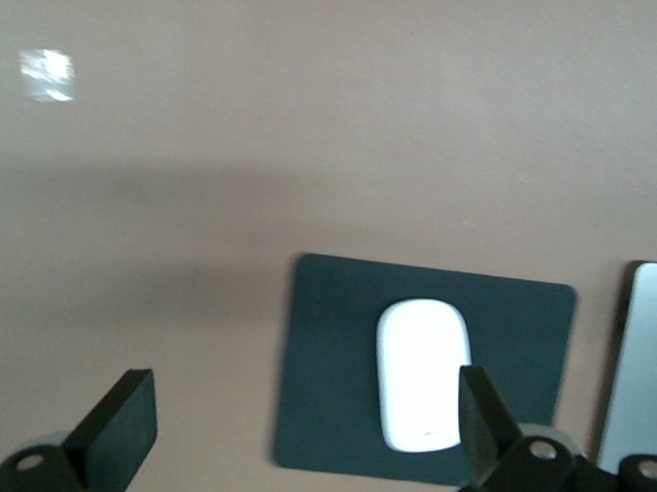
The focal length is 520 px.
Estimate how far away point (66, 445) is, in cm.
11.4
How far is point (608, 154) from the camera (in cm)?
36.3
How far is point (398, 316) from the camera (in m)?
0.35
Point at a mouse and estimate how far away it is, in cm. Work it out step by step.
Location: (421, 332)
Opposite edges: (420, 298), (429, 449)
Apparent size = sqrt((429 - 420)^2 + (449 - 298)^2) = 151 px
Actual size ≈ 10.9 cm
Distance from the camera = focal length * actual size / apparent size = 520 * 10.9 / 151 = 37.5 cm
